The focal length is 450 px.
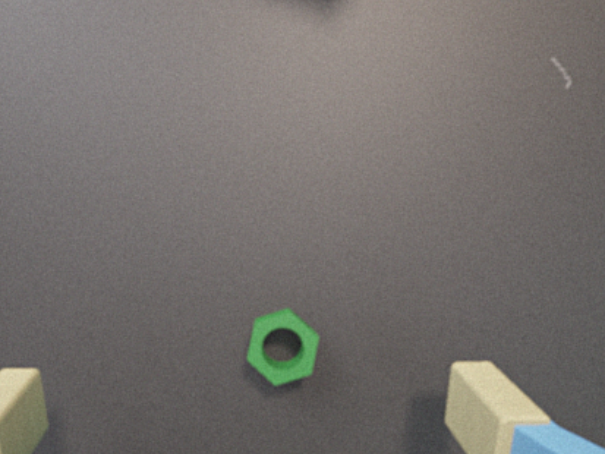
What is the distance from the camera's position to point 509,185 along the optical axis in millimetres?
126

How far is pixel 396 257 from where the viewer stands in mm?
123

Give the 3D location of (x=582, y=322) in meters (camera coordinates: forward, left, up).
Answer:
(0.125, -0.069, -0.025)

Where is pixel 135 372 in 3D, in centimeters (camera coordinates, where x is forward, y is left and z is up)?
(11.5, 4.6, -4.0)

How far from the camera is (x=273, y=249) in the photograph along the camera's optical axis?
12.0 centimetres

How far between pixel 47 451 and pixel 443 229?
0.122 metres

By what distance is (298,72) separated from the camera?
12.4 centimetres

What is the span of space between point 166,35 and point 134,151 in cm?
3.3

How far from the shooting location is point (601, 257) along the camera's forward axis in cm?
12.6

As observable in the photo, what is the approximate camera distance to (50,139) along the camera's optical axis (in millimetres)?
118

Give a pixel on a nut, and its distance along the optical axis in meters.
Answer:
[292, 365], 0.113 meters

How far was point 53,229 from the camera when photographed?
11.6 cm

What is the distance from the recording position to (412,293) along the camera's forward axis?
122 mm
